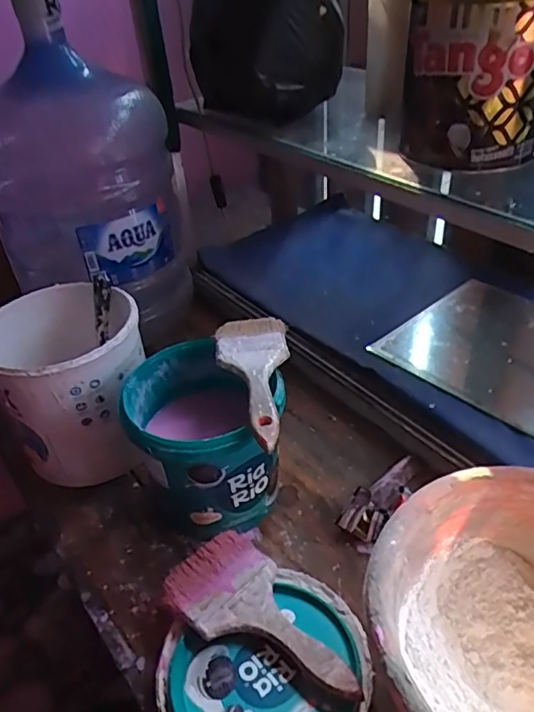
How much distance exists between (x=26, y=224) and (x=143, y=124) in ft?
0.687

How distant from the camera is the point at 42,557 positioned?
1306mm

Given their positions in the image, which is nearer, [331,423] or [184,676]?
[184,676]

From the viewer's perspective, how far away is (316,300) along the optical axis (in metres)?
0.883

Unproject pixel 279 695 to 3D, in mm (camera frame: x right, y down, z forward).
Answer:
(10, 277, 450)

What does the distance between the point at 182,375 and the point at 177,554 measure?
19.1cm

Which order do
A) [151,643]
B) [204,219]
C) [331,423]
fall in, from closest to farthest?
[151,643] < [331,423] < [204,219]

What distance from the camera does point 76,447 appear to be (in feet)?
2.040

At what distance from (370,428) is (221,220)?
48.6 cm

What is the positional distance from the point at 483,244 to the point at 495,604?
771 millimetres

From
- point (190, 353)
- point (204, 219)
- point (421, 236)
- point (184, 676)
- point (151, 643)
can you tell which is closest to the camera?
point (184, 676)

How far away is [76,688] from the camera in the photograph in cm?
107.3

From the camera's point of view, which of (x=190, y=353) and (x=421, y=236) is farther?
(x=421, y=236)

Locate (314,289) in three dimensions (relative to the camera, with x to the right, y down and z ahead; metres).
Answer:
(0.078, -0.108, 0.902)

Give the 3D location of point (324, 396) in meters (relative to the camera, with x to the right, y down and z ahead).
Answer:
(0.076, 0.053, 0.725)

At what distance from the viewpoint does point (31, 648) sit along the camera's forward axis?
1.150 meters

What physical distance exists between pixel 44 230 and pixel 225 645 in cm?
54.5

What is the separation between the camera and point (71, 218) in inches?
27.88

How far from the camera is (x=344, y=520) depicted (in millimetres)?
582

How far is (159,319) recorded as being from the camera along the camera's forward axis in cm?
82.5

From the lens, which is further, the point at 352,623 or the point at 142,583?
the point at 142,583

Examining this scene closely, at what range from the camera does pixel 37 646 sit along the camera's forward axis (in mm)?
1145

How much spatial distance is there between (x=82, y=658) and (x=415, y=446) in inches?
34.25
